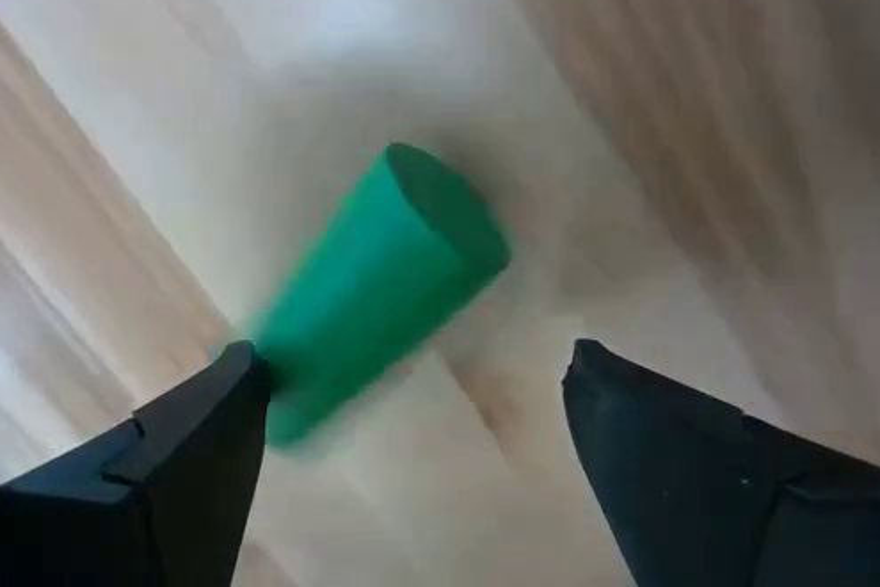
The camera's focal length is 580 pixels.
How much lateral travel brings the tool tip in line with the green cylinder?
0.7 centimetres left
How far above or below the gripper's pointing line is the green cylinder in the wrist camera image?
2.3 centimetres up
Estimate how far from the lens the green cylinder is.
8.9 centimetres
